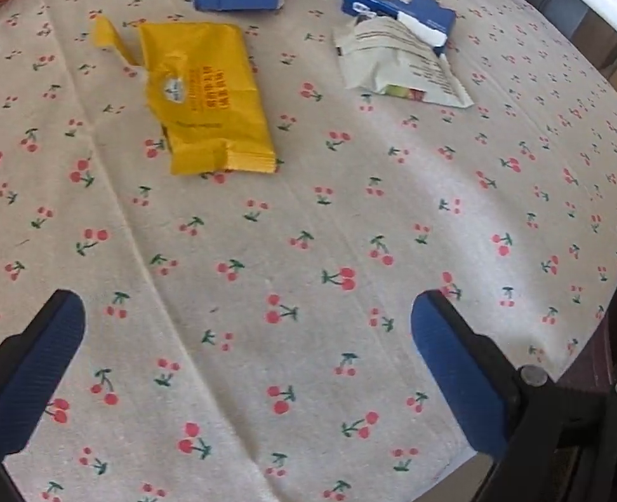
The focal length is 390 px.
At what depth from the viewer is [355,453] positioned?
0.168m

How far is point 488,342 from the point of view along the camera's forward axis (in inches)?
3.52

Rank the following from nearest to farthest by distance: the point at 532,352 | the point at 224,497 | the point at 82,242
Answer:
the point at 224,497
the point at 82,242
the point at 532,352

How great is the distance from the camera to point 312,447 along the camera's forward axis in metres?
0.165

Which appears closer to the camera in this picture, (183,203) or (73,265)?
(73,265)

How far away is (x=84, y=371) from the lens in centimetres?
15.2

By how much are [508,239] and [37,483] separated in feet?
0.921

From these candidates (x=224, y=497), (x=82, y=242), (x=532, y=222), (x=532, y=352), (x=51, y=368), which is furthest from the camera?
(x=532, y=222)

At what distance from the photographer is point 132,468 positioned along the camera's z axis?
0.143 meters

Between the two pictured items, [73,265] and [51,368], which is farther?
[73,265]

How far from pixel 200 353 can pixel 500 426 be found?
0.134m

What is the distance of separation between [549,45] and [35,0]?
54.7 cm

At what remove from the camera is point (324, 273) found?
19.8cm

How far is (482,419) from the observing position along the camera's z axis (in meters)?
0.076

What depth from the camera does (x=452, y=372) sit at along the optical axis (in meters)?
0.091

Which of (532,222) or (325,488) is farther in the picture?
(532,222)

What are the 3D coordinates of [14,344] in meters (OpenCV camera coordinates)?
(-0.066, 0.025, 0.070)

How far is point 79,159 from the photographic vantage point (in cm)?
18.7

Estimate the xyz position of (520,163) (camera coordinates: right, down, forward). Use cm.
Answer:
(15.4, -5.5, 24.6)

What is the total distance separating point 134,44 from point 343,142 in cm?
16.2

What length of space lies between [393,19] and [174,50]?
16.6 cm

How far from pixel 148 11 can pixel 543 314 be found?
0.347 metres

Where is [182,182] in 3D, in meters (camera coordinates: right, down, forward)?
(-0.067, -0.036, 0.198)
